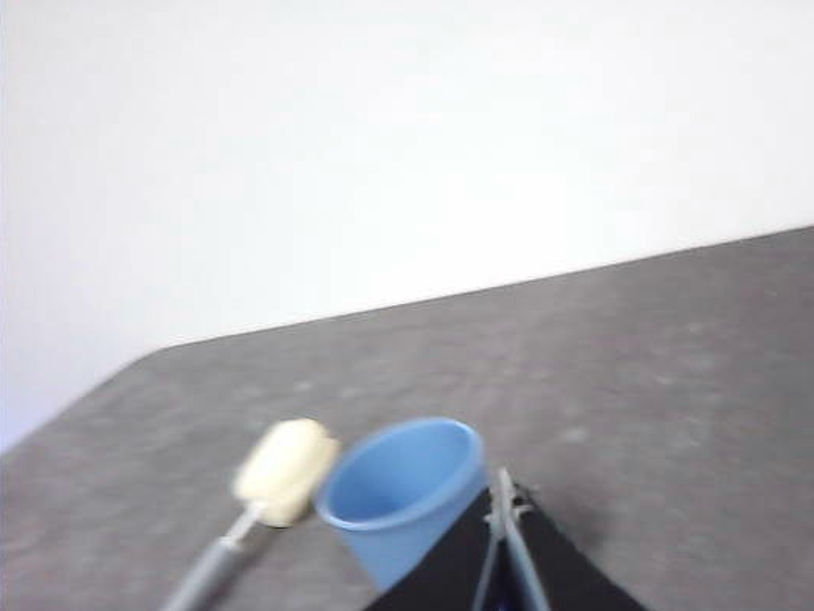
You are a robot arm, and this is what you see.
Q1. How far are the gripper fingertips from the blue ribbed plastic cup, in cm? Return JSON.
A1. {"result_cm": 26.2}

